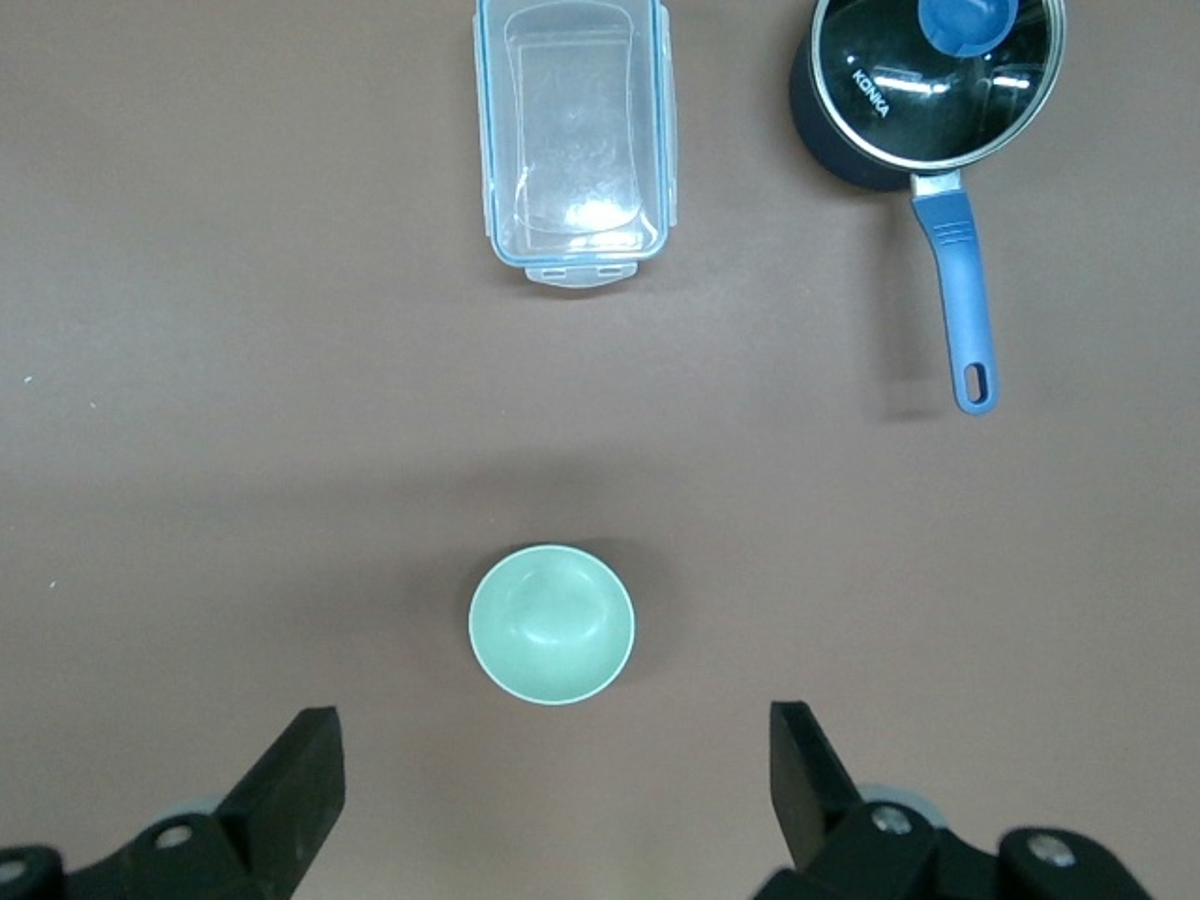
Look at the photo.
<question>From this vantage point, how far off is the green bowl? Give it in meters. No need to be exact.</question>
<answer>Approx. 0.63 m</answer>
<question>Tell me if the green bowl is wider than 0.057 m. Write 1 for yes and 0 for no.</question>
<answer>1</answer>
